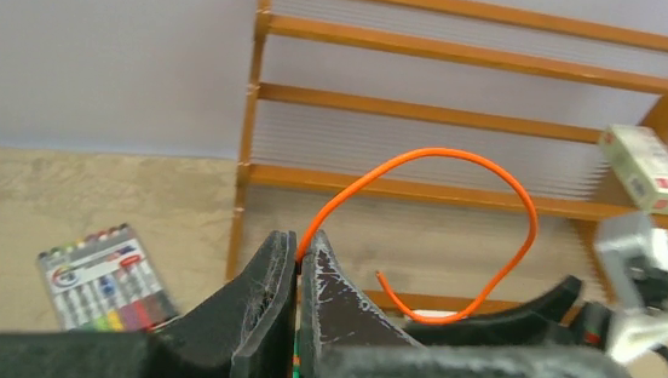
How far away does the point at (x=418, y=114) sit from the point where this was shot? Say it as you would aloud.
Fifty-nine centimetres.
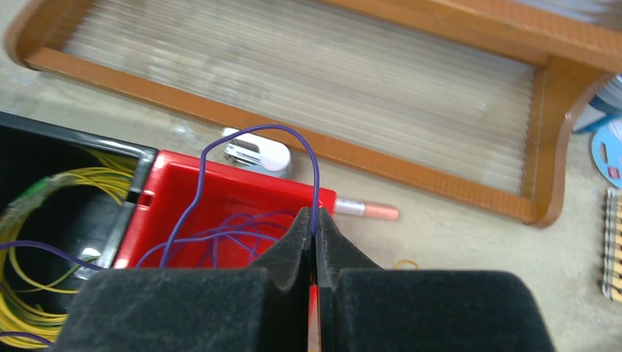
How far away does the point at (x=271, y=259) sit from the point where this was shot? Say it as you would aloud.
Nine centimetres.
